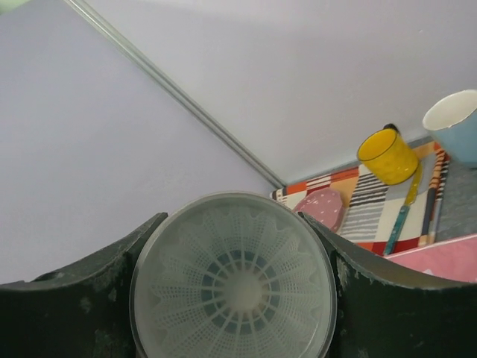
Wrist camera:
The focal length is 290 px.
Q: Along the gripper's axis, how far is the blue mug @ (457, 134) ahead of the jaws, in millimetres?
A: 247 mm
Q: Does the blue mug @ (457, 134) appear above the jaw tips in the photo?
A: yes
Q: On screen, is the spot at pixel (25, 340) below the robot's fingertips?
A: yes
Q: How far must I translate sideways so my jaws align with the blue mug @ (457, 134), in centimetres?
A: right by 33.4 cm
